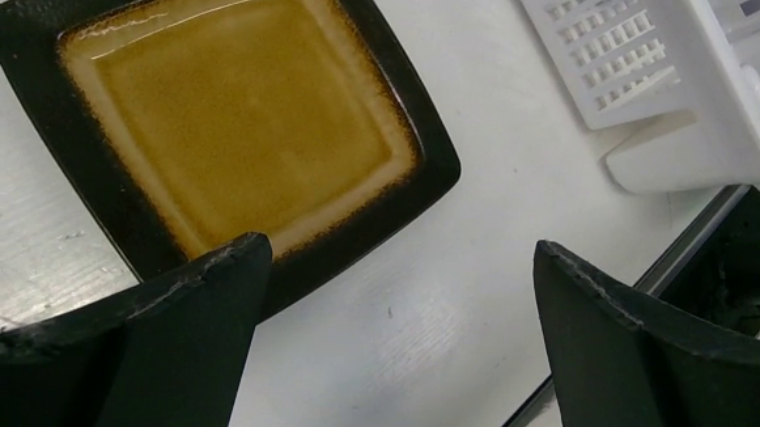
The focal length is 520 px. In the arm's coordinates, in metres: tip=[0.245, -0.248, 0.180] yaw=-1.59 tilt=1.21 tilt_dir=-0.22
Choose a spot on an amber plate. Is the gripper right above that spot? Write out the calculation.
Amber plate: pixel (35, 17)
Spot straight below the gripper: (282, 287)
Error right in the picture ≈ -0.127 m
Error up in the picture ≈ 0.119 m
Picture right, in the arm's axes = (cos(yaw), sin(yaw)) = (cos(-1.59), sin(-1.59)) = (-0.019, -1.000)
Picture up, in the arm's axes = (-sin(yaw), cos(yaw)) = (1.000, -0.019)
Move = error right × picture right + error up × picture up = -0.127 × (-0.019, -1.000) + 0.119 × (1.000, -0.019) = (0.121, 0.125) m
Target = tip + move = (0.245, -0.248) + (0.121, 0.125) = (0.366, -0.123) m
Distance to move = √(0.121² + 0.125²) = 0.174 m
Lined up (within 0.02 m)? 0.174 ≥ 0.02, so no
